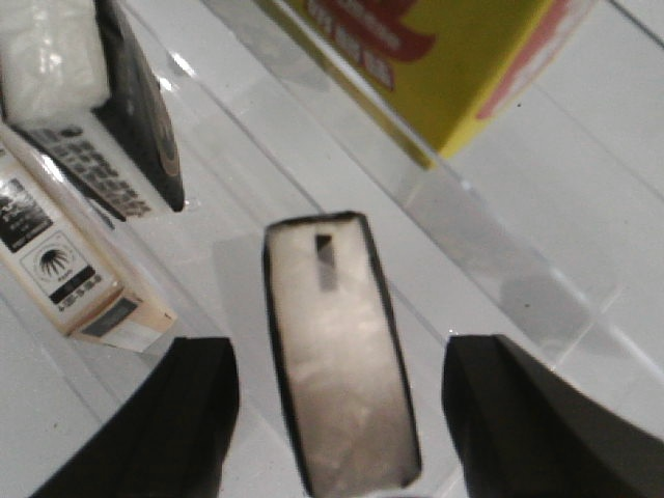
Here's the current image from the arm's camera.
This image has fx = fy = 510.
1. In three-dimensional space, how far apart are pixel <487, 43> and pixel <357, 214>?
roughly 4.6 cm
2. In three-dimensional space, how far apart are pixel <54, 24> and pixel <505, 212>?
roughly 22.9 cm
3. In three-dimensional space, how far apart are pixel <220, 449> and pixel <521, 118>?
roughly 26.1 cm
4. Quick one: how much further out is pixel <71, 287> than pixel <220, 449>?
roughly 6.2 cm
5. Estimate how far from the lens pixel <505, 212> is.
roughly 27.8 cm
